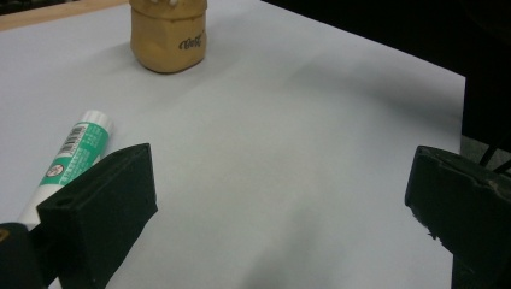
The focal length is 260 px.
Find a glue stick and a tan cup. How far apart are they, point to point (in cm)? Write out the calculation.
Glue stick: at (82, 148), depth ≈ 17.5 cm
Tan cup: at (168, 21), depth ≈ 25.0 cm
Gap in the image plane ≈ 12.6 cm
Depth gap = 25.0 - 17.5 = 7.5 cm
Distance = √(gap in the image plane² + depth gap²) = √(12.6² + 7.5²) = 14.7 cm
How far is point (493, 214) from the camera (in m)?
0.061
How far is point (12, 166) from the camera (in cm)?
18.3
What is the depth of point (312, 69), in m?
0.344
